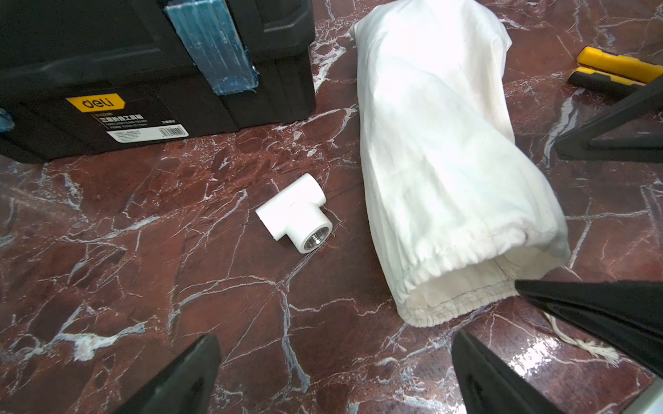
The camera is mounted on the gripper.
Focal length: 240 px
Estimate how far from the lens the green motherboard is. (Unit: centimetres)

Green motherboard not visible.

Camera-to-pipe tee range? (Unit: centimetres)

21.8 cm.

